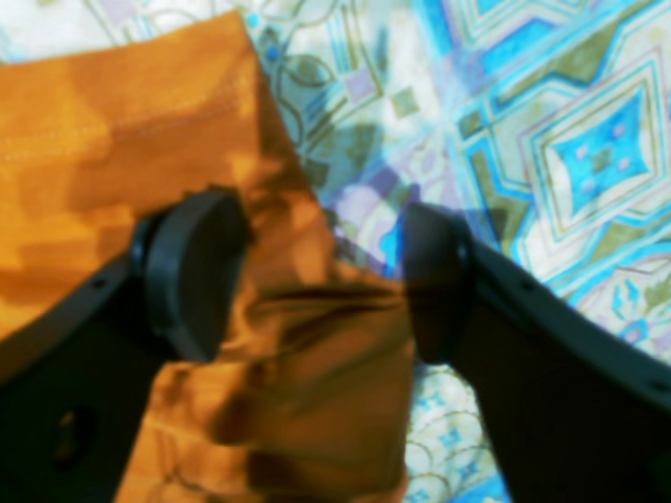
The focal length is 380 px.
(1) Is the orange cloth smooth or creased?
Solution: The orange cloth is creased between the gripper's fingers.
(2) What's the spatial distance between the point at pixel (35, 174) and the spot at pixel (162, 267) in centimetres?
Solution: 3.9
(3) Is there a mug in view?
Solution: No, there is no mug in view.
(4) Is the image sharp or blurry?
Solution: Somewhat blurry
